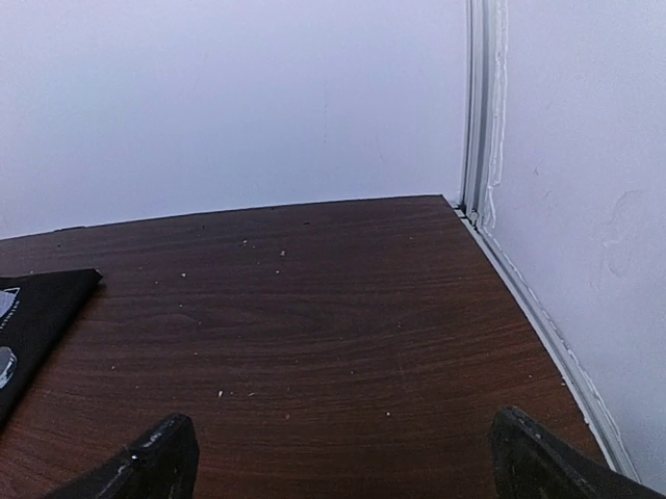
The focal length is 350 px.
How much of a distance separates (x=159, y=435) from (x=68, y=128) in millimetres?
565

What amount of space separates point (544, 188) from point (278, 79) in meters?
0.346

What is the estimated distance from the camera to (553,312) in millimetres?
308

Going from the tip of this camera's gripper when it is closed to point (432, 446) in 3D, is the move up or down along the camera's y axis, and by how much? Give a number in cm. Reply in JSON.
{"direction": "down", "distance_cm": 6.5}

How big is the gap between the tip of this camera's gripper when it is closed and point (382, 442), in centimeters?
11.9

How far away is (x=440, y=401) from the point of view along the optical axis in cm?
21.1

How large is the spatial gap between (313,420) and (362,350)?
6.9 cm

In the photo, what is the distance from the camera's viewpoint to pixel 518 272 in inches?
15.28

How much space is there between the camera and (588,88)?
228 mm

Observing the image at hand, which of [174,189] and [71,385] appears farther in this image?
[174,189]

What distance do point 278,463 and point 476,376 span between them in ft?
0.473

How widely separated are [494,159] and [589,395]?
333 millimetres

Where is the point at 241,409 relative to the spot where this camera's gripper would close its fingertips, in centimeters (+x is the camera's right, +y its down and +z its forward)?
(-6.6, 5.5, 12.3)

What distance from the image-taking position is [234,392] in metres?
0.226

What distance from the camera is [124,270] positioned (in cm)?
37.0

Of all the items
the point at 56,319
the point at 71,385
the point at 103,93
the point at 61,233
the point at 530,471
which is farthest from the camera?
the point at 61,233

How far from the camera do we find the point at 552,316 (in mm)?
309

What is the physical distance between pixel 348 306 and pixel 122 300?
23.6 cm

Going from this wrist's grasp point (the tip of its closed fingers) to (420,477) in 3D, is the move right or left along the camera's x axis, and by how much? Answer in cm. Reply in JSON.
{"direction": "right", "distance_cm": 4.5}

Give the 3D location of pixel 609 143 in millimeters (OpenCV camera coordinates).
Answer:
(216, -82, 216)

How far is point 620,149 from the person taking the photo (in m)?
0.203

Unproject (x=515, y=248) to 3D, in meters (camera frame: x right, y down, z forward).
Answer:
(0.220, 0.003, 0.400)

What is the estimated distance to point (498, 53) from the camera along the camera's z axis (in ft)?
1.216

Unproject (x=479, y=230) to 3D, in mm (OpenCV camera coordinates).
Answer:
(198, -23, 468)

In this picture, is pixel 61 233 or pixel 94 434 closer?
pixel 94 434

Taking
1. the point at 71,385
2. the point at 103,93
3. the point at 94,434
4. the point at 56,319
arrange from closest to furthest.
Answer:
the point at 94,434 → the point at 71,385 → the point at 56,319 → the point at 103,93
